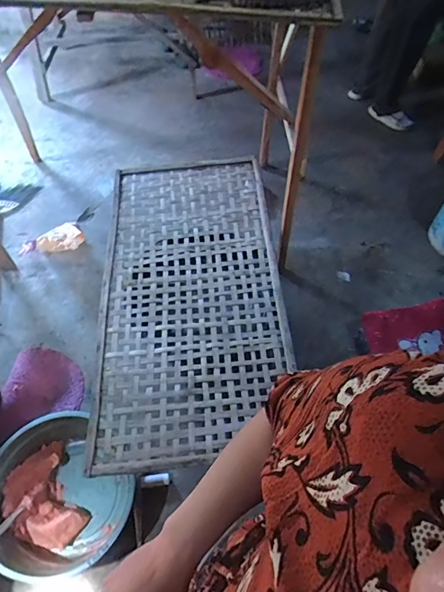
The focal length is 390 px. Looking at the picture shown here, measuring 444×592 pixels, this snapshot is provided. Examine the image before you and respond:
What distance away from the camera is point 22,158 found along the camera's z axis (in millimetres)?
2008

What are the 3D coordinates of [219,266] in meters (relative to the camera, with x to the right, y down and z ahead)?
(-0.010, -0.105, 1.412)

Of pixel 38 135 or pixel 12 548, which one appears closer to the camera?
pixel 12 548

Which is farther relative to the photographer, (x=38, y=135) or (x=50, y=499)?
(x=38, y=135)

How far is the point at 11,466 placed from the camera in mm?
1169

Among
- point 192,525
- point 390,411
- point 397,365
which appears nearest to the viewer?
point 390,411

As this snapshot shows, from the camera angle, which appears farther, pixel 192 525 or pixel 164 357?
pixel 164 357

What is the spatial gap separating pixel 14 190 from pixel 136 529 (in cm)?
163.3

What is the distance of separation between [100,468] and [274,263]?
0.848 metres

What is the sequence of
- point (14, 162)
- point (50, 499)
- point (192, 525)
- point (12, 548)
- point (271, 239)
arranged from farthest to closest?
point (14, 162)
point (271, 239)
point (50, 499)
point (12, 548)
point (192, 525)

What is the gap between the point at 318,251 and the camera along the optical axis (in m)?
1.759

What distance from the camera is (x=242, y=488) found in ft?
1.312

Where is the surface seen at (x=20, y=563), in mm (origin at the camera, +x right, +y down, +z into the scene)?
(-537, 711, 1049)

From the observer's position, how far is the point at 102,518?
119.0 centimetres

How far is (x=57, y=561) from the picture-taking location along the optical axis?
1108 millimetres

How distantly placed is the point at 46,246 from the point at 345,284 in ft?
4.074

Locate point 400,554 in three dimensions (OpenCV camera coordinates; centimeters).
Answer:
(8.9, 12.8, 19.5)

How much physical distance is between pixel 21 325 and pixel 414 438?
1603 millimetres

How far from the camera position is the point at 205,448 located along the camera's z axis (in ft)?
3.523

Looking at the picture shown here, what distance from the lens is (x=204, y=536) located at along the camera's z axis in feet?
1.291

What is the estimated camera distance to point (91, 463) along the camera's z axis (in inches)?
41.30

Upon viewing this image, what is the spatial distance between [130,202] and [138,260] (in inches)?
11.66

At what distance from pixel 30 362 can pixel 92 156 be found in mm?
1205
